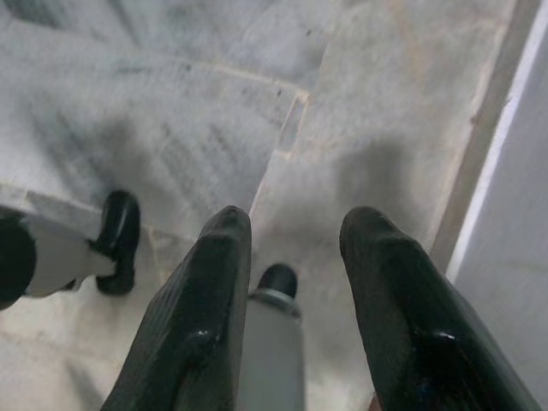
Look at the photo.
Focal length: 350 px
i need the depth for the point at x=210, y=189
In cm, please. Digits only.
63.8
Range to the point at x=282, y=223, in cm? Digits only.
62.5
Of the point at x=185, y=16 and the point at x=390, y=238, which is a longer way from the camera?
point at x=185, y=16
